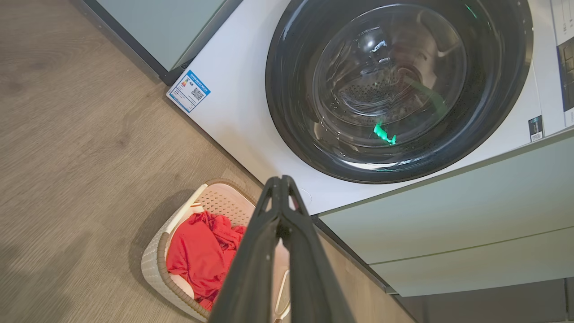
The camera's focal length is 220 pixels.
Q: Compare the depth of pixel (139, 151) and pixel (497, 264). Which is farther?
A: pixel (497, 264)
Q: Give me the depth of pixel (78, 17).
A: 20.2 inches
Q: Distance from camera to pixel (503, 162): does it exceed 44 inches?
A: no
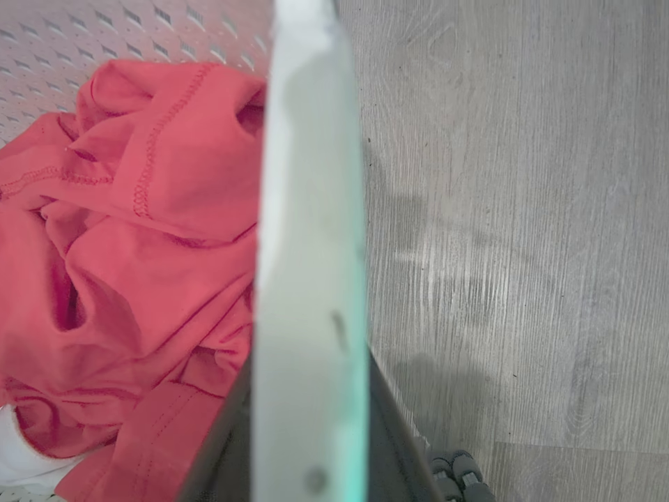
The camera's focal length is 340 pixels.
Q: Compare the depth of pixel (536, 379) and pixel (244, 263). Which is farther?
A: pixel (536, 379)
Q: Give me the depth of pixel (412, 194).
A: 13.8 inches
Q: Distance from camera to pixel (180, 265): does it exceed 9 inches?
A: no
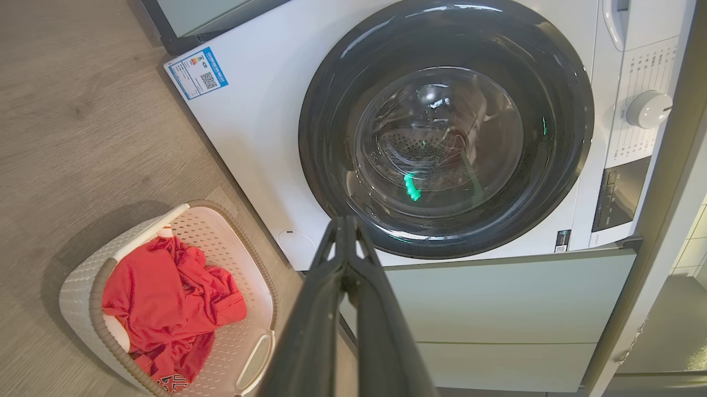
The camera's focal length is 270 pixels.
Q: Compare the depth of pixel (68, 165) and pixel (553, 310). Which is farther?
A: pixel (553, 310)
Q: Give me the depth of pixel (569, 334).
A: 29.9 inches
Q: Distance from camera to pixel (462, 283): does it exceed 20 inches?
A: yes
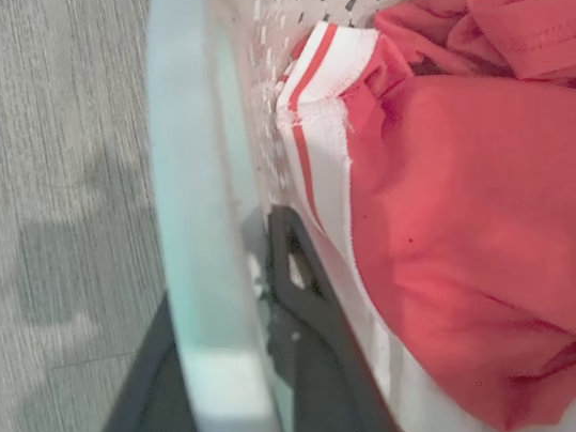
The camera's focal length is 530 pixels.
Q: Compare the depth of pixel (14, 162) and pixel (554, 346). Which is farther?
A: pixel (14, 162)
Q: Give me the depth of pixel (519, 359).
A: 7.1 inches
Q: Distance from camera to pixel (453, 237): does it exceed 4 inches?
A: yes
